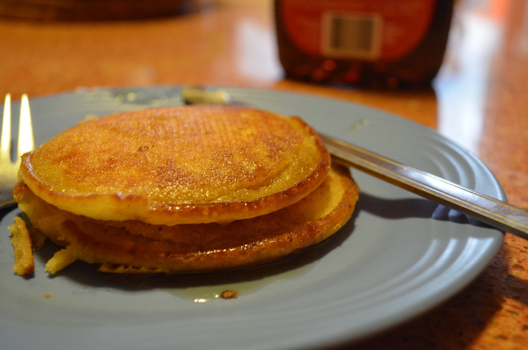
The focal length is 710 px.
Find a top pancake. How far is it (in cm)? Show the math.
Location: (178, 164)
Endpoints: (19, 173), (328, 158)
Span in the image = sqrt((328 - 19)**2 + (173 - 158)**2) = 309 px
Actual span ~ 10.0 cm
Distance = focal length * actual span / span in the image = 710 * 10.0 / 309 = 23.0 cm
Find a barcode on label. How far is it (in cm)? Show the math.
Location: (351, 35)
Endpoints: (322, 32), (380, 37)
Span in the image = sqrt((380 - 322)**2 + (37 - 32)**2) = 58 px
Actual span ~ 3.4 cm
Distance = focal length * actual span / span in the image = 710 * 3.4 / 58 = 41.6 cm
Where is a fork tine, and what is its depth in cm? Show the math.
Location: (25, 129)
Endpoints: (19, 159), (25, 94)
Span in the image = sqrt((25 - 19)**2 + (159 - 94)**2) = 65 px
Actual span ~ 2.6 cm
Distance = focal length * actual span / span in the image = 710 * 2.6 / 65 = 28.4 cm
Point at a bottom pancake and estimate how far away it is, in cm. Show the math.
Location: (193, 238)
Endpoints: (37, 230), (349, 217)
Span in the image = sqrt((349 - 37)**2 + (230 - 217)**2) = 312 px
Actual span ~ 9.6 cm
Distance = focal length * actual span / span in the image = 710 * 9.6 / 312 = 21.8 cm
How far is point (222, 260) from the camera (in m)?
0.214
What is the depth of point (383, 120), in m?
0.310
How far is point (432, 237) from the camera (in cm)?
22.1
